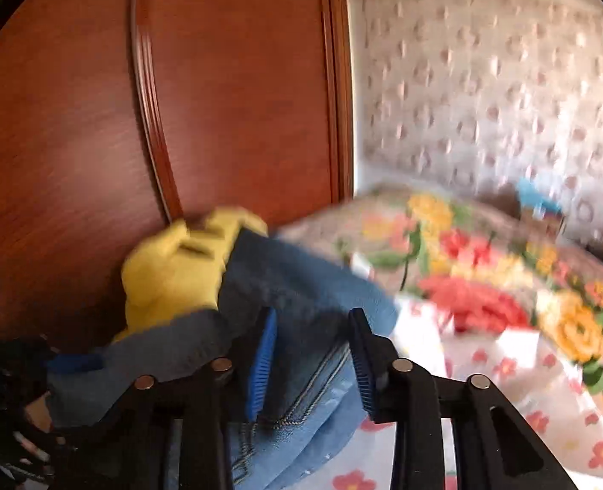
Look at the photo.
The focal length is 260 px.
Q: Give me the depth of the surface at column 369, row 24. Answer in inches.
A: About 55.5 in
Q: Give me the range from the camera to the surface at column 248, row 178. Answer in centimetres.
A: About 80.0 cm
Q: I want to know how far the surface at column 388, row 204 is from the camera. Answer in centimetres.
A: About 102.6 cm
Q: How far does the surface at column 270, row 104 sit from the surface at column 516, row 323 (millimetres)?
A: About 939 mm
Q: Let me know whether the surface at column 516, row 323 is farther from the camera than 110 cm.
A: No
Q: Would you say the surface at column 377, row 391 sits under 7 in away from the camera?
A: Yes
